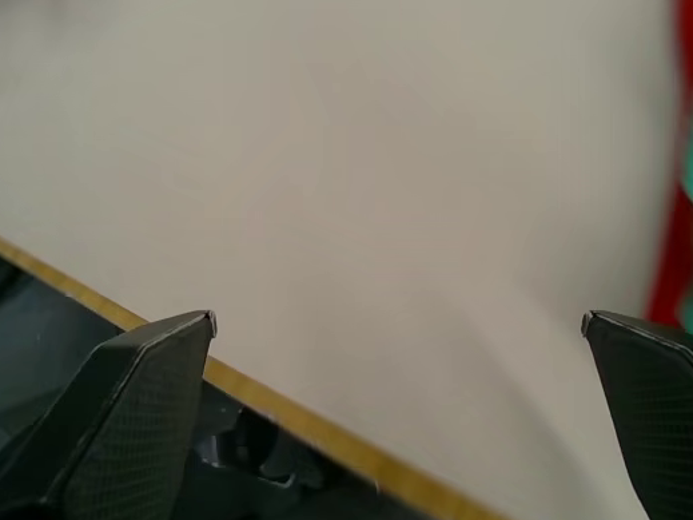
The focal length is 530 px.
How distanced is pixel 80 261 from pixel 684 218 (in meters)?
0.251

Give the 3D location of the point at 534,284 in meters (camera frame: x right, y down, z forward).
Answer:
(0.060, 0.008, 0.162)

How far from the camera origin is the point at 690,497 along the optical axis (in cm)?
6.6

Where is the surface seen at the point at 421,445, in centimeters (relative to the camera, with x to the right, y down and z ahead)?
(2.4, 5.9, 16.3)

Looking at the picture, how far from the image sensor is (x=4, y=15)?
0.358m

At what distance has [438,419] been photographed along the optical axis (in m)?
0.163

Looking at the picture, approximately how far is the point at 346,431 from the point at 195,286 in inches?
3.81

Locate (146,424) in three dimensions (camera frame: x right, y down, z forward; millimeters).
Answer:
(-28, 23, 74)

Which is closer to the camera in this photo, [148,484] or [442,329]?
[148,484]

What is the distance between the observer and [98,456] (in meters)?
0.061

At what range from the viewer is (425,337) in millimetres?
173

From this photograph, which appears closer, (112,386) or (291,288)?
(112,386)

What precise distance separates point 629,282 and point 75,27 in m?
0.332

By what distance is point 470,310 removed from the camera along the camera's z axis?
0.555ft

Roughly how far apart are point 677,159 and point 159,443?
163 millimetres

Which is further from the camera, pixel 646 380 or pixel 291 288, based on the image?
pixel 291 288

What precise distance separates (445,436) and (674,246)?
8.8 centimetres

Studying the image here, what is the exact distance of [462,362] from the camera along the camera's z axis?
165 millimetres

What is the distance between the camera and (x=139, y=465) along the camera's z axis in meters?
0.071

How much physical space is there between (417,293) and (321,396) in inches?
1.96

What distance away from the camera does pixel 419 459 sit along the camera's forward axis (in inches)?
6.41
